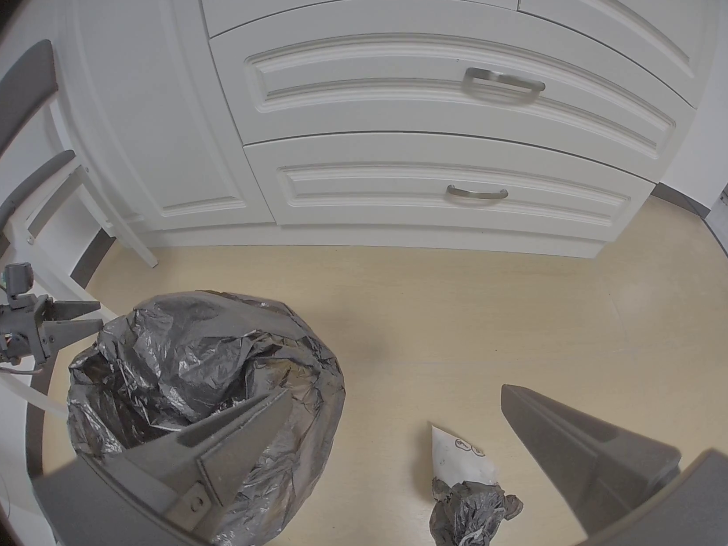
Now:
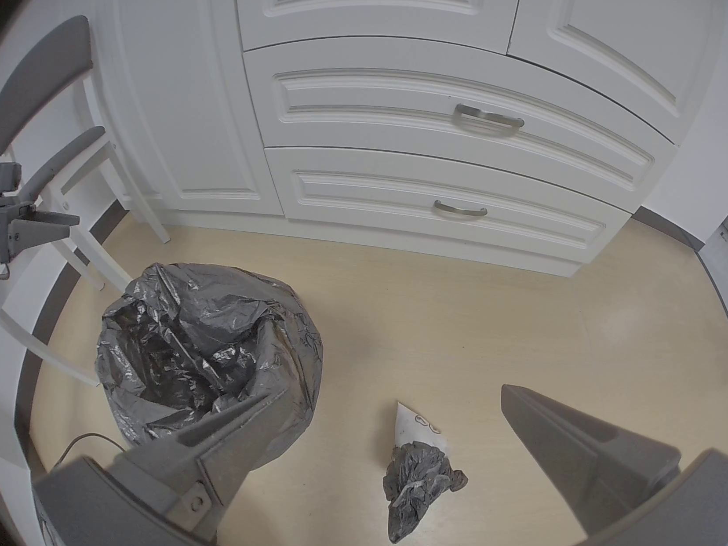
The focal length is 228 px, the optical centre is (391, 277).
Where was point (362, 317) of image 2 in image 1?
[377, 329]
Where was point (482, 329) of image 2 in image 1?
[513, 326]
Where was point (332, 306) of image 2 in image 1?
[340, 319]
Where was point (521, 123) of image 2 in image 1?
[541, 86]
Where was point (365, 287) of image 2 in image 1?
[375, 293]
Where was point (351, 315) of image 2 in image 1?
[364, 328]
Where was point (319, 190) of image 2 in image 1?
[312, 188]
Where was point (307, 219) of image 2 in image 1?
[301, 223]
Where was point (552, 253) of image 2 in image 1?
[576, 234]
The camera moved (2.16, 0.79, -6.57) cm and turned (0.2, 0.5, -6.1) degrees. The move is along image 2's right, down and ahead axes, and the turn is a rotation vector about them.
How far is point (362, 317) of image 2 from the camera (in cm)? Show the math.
Same point in image 1: (377, 329)
Lens distortion: small
Corrected for the turn = (377, 329) rotated by (-0.2, -0.5, 6.1) degrees = (369, 328)
Disparity in y = 328 - 317 = 11 px
Pixels from centre = 328 - 277 = 51 px
Depth = (focal length × move down - pixels from centre × move ahead) / disparity = (228 × 0.79 - 51 × (-6.57)) / 11 = (180.12 - (-335.07)) / 11 = 515.19 / 11 = 46.8 cm
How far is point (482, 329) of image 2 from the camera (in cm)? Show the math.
Same point in image 1: (513, 326)
Lens distortion: too large to triangulate
Depth ≈ 46.9 cm
